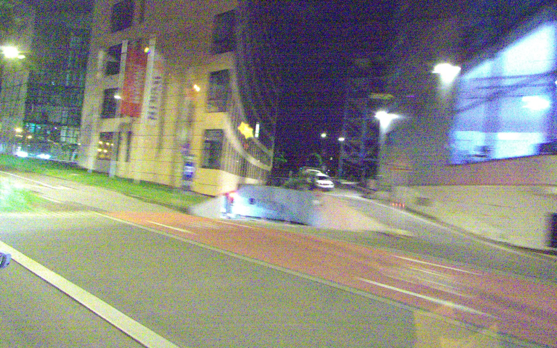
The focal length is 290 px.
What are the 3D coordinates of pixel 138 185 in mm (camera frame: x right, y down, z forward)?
(-7220, 189, 14605)

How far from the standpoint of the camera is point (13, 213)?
20.6 feet

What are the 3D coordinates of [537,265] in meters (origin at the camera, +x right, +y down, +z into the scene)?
(6.81, 2.12, 7.57)

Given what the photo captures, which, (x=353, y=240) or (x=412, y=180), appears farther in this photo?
(x=412, y=180)

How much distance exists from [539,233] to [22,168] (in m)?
33.6

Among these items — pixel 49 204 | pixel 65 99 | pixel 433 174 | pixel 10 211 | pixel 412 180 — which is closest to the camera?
pixel 10 211

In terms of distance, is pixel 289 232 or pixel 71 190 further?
pixel 71 190

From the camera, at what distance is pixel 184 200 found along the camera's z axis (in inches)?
493

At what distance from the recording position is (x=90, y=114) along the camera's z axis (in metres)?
24.8

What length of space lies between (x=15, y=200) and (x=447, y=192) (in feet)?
74.3

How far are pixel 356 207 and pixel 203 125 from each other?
10.3 meters

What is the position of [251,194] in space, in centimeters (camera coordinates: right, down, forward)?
(-299, 132, 3085)

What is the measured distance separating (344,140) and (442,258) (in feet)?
117

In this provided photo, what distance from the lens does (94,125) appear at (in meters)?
24.4

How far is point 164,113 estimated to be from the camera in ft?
64.2

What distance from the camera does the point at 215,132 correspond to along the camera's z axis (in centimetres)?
2043

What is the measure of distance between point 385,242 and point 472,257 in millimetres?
2136

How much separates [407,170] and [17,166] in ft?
80.7

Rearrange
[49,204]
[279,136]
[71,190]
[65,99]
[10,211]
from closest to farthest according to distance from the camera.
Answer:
[10,211], [49,204], [71,190], [65,99], [279,136]

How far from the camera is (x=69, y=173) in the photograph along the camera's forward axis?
16.9 meters

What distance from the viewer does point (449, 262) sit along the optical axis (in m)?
6.46

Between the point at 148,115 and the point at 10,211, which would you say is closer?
the point at 10,211

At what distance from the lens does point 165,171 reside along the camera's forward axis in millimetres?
19174
